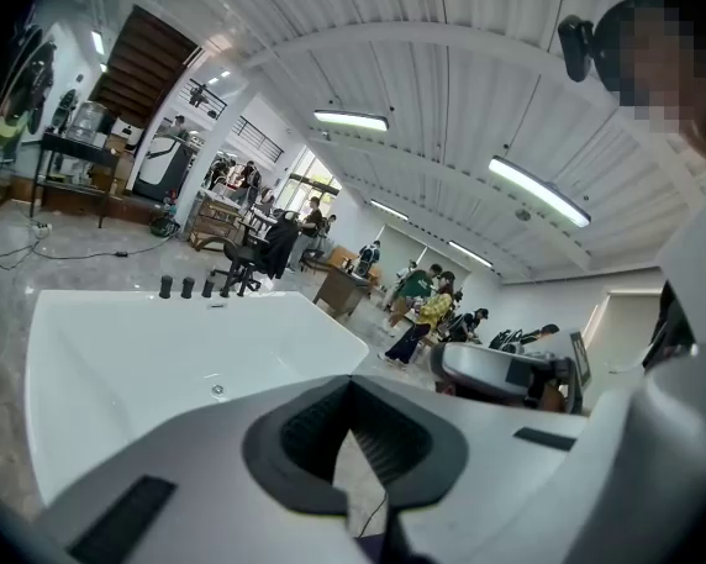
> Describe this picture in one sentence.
A wide-angle view from a gripper shows a white bathtub in front of it, with people standing and working around a large bright room.
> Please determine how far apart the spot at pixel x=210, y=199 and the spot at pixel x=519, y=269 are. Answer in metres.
6.03
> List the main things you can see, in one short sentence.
There is a white bathtub, a black office chair, some tables, several people, hanging lights and part of a gripper.
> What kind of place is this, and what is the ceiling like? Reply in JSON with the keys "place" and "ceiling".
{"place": "large indoor workspace", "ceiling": "white and ridged, with long hanging lights"}
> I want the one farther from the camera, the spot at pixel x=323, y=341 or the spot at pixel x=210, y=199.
spot at pixel x=210, y=199
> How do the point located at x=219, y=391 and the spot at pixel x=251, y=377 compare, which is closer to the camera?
point located at x=219, y=391
